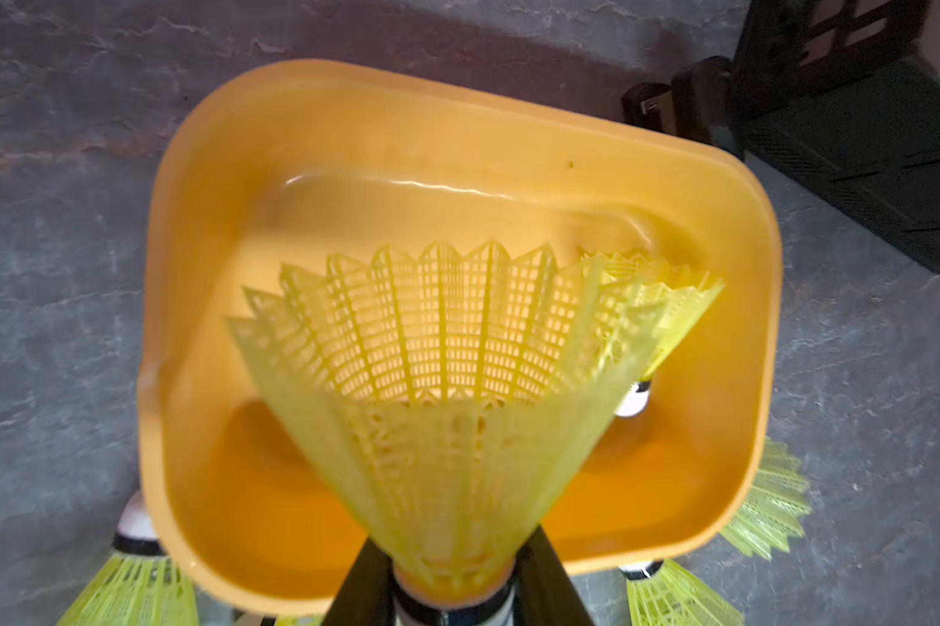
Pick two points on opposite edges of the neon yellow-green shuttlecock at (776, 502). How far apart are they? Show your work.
Real size ≈ 5.6 cm
Edge pixels: (751, 555), (798, 460)
Size in the image = sqrt((798 - 751)^2 + (555 - 460)^2) = 106 px
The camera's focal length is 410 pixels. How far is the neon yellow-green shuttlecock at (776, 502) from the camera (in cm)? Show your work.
Distance from the camera = focal length * real size / size in the image = 410 * 5.6 / 106 = 21.7 cm
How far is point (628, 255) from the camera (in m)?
0.23
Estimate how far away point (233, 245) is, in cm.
16.4
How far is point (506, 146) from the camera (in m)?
0.16
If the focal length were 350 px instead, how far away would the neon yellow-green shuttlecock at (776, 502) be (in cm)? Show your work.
Distance from the camera = focal length * real size / size in the image = 350 * 5.6 / 106 = 18.5 cm
